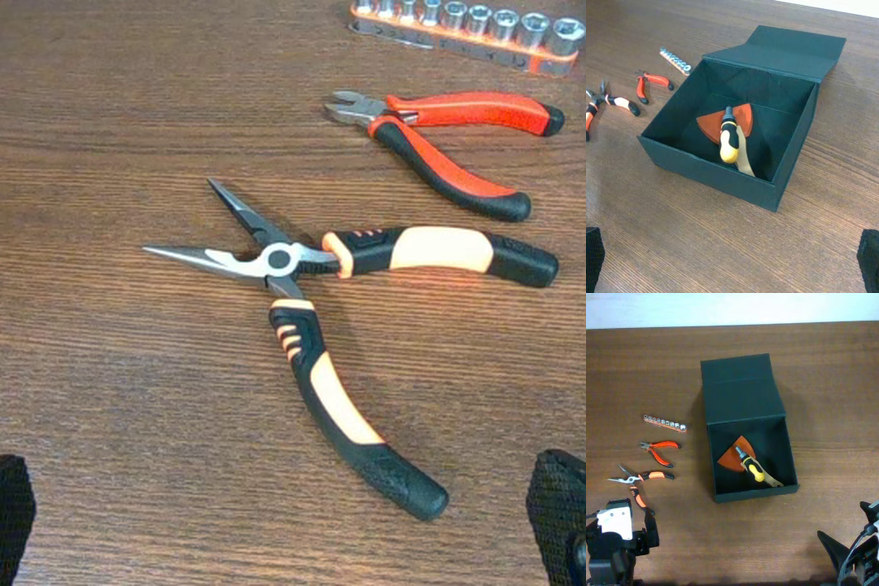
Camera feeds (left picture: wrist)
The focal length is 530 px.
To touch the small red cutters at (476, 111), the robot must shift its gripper 3.6 in right, 1.6 in up and 7.6 in forward.
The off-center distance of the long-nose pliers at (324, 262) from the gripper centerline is 0.7 in right.
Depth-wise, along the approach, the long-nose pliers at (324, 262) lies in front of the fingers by 4.9 in.
